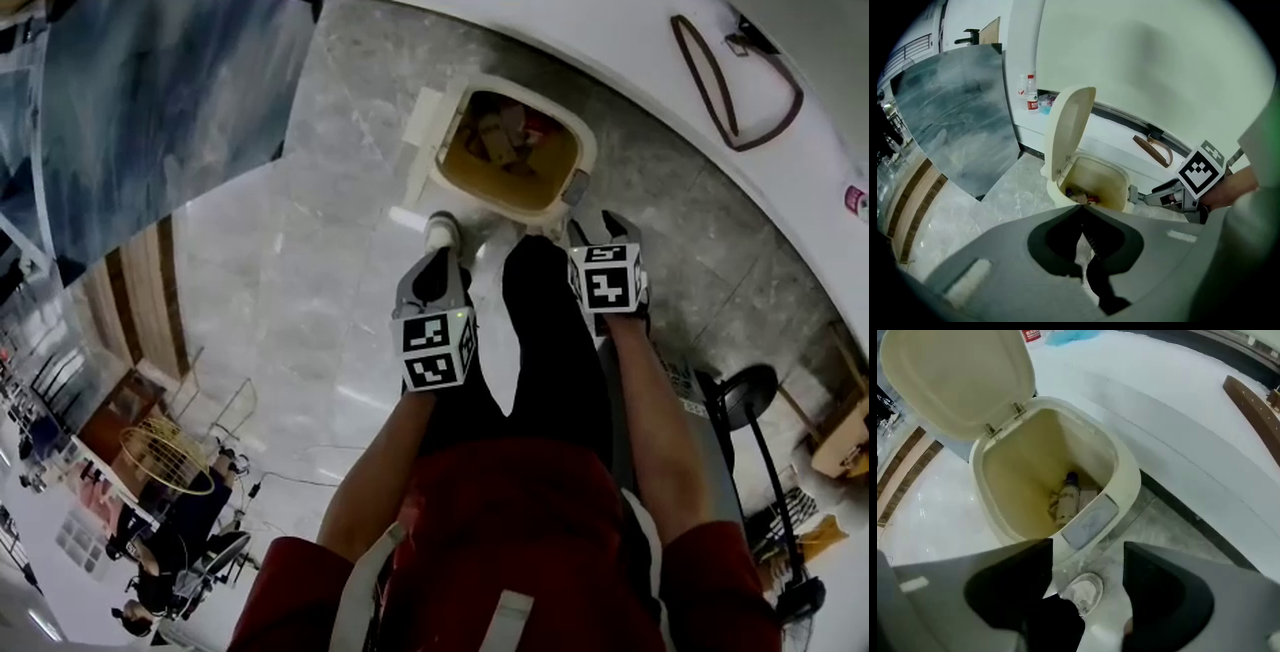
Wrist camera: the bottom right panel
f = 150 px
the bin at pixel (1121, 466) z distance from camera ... 17.7 cm
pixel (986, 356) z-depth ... 15.4 cm
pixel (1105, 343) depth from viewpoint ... 32.8 cm
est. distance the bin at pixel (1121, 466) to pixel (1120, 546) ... 40.3 cm
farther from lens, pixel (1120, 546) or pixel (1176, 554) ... pixel (1120, 546)
